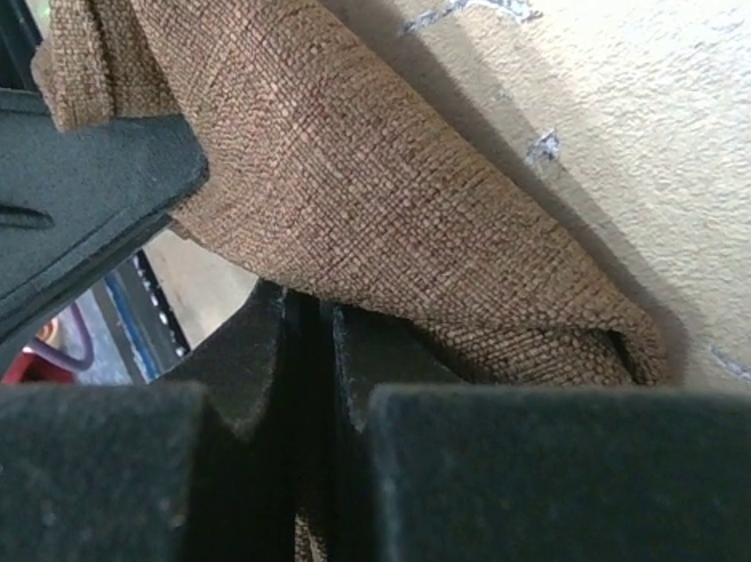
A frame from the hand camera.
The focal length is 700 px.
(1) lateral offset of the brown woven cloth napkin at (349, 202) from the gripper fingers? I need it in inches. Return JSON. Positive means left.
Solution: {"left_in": -0.2}
